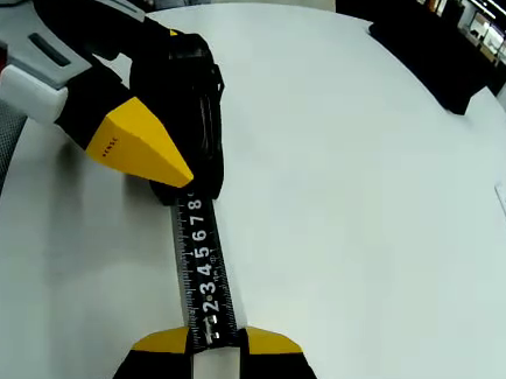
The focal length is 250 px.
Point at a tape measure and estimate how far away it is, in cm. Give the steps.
Position in the image: (203, 276)
Edges: (178, 276), (224, 267)
Apparent size = √((224 - 178)² + (276 - 267)²) = 47 px
Physical size ≈ 2.3 cm
Depth = focal length × physical size / apparent size = 250 × 2.3 / 47 = 12.2 cm
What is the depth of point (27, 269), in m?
0.14
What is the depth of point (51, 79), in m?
0.08
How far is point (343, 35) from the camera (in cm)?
29.4
